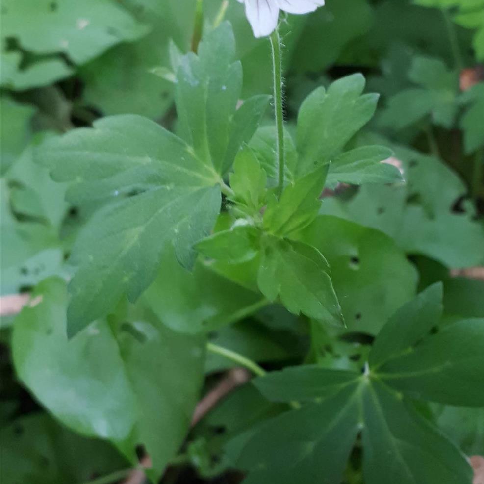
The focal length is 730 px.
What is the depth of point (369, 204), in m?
0.206
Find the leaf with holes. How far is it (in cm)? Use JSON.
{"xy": [73, 367], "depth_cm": 17.7}
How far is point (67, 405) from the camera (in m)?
0.174
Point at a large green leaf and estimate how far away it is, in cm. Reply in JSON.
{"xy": [382, 427], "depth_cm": 16.4}
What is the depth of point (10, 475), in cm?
20.7
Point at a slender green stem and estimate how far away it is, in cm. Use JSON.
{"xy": [277, 107], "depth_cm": 14.1}
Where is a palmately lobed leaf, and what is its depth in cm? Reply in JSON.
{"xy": [134, 216], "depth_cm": 14.2}
